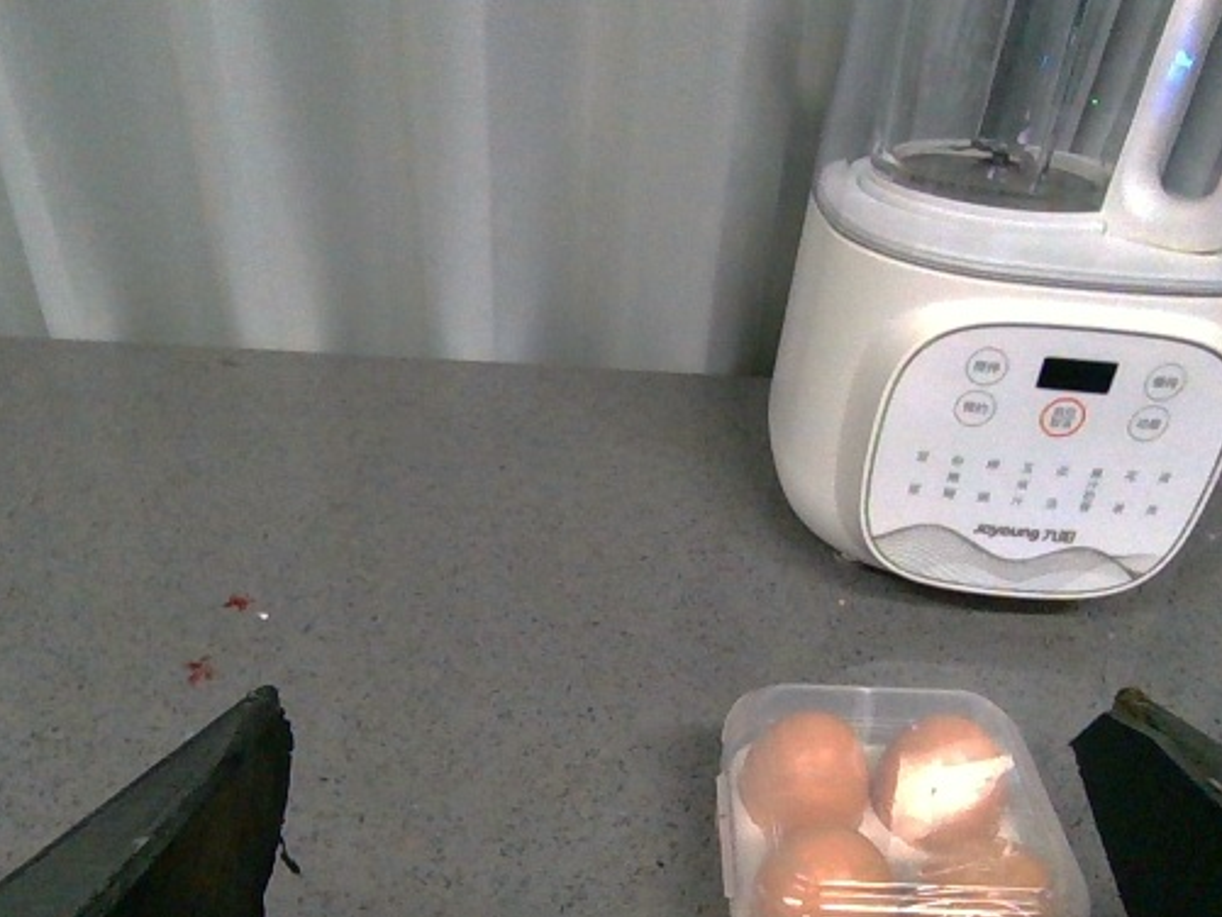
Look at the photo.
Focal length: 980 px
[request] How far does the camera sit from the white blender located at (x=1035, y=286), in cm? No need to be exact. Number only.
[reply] 39
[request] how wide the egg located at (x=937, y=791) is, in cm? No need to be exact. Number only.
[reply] 4
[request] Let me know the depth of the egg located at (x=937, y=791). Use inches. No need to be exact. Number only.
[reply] 12
